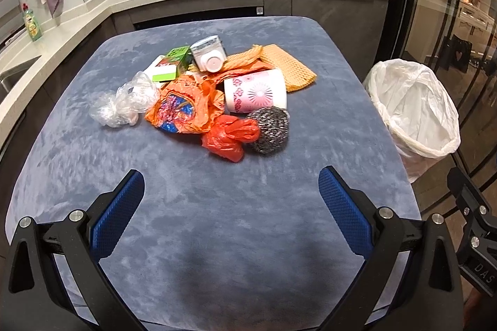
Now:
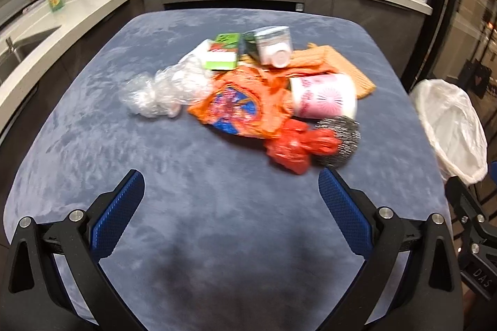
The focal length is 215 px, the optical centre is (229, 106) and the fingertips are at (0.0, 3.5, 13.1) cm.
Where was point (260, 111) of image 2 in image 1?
[195, 111]
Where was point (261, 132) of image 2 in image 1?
[193, 128]
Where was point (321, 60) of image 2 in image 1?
[253, 59]
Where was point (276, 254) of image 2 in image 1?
[217, 232]
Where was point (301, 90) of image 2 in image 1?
[233, 88]
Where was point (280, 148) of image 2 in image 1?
[210, 140]
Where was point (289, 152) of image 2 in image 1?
[218, 142]
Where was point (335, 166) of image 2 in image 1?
[267, 151]
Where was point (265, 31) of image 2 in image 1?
[198, 42]
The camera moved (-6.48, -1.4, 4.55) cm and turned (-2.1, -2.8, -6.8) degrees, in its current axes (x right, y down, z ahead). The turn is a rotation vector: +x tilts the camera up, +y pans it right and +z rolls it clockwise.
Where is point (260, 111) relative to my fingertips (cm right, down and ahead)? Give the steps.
Match in image 1: (195, 111)
Lens distortion: small
Without the rotation = (195, 111) rotated by (2.1, 2.8, 6.8) degrees = (206, 100)
Disparity in x = 206 - 260 = -54 px
Pixels from centre = 206 - 229 = -23 px
Depth = (focal length * move right - pixels from centre * move ahead) / disparity = (215 * (-6.48) - (-23) * 4.55) / (-54) = (-1393.2 - (-104.65)) / (-54) = -1288.55 / (-54) = 23.9 cm
Right of the camera = (x - centre x) * depth / focal length = (260 - 229) * 23.9 / 215 = 3.4 cm
Down from the camera = (y - centre y) * depth / focal length = (111 - 106) * 23.9 / 215 = 0.6 cm
Offset = (right, down, depth) - fingertips = (3.4, 0.6, 23.9) - (0.0, 3.5, 13.1) = (3.4, -2.9, 10.8) cm
If I closed now, would that point be between the fingertips? no
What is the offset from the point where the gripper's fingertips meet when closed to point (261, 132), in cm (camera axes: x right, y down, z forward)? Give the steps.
Match in image 1: (193, 128)
Lens distortion: small
Without the rotation = (193, 128) rotated by (2.1, 2.8, 6.8) degrees = (202, 116)
Disparity in x = 202 - 261 = -59 px
Pixels from centre = 202 - 229 = -27 px
Depth = (focal length * move right - pixels from centre * move ahead) / disparity = (215 * (-6.48) - (-27) * 4.55) / (-59) = (-1393.2 - (-122.85)) / (-59) = -1270.35 / (-59) = 21.5 cm
Right of the camera = (x - centre x) * depth / focal length = (261 - 229) * 21.5 / 215 = 3.2 cm
Down from the camera = (y - centre y) * depth / focal length = (132 - 106) * 21.5 / 215 = 2.6 cm
Offset = (right, down, depth) - fingertips = (3.2, 2.6, 21.5) - (0.0, 3.5, 13.1) = (3.2, -0.9, 8.4) cm
If I closed now, would that point be between the fingertips? no
